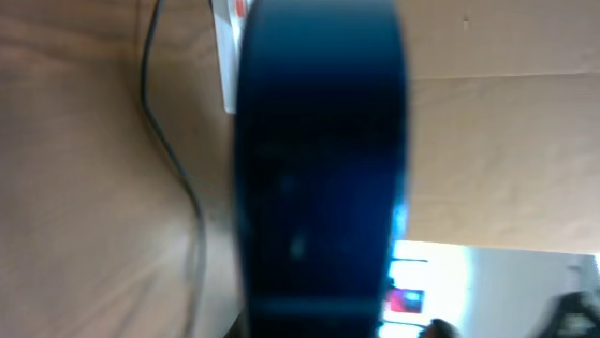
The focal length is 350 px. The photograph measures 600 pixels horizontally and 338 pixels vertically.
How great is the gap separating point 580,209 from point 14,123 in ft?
3.179

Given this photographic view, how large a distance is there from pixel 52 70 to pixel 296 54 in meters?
0.220

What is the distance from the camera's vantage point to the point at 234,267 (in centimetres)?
48.9

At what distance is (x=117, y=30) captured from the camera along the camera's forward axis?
0.266 m

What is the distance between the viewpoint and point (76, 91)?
0.759 feet

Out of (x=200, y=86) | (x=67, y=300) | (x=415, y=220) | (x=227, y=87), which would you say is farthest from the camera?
(x=415, y=220)

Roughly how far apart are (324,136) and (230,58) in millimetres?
395

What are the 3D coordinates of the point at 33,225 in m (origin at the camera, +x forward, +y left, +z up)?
(0.205, 0.156, -0.033)

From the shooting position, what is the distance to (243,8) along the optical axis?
15.03 inches

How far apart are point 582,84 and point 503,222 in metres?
0.338

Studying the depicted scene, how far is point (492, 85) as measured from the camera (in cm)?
73.1

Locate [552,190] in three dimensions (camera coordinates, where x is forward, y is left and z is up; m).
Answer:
(0.765, -0.561, -0.048)

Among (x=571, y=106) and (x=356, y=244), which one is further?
(x=571, y=106)

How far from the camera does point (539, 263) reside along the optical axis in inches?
118.52

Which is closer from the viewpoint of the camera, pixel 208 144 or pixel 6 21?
pixel 6 21

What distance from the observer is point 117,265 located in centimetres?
27.2

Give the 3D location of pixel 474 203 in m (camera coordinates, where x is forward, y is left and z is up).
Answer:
(0.828, -0.418, -0.082)

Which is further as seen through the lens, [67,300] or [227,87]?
[227,87]

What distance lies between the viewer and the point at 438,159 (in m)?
0.819

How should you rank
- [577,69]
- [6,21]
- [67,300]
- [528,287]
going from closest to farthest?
[6,21]
[67,300]
[577,69]
[528,287]

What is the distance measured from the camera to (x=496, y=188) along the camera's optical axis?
2.628 feet

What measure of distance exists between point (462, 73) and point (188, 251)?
0.665 metres

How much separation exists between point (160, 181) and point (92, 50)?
0.125 m
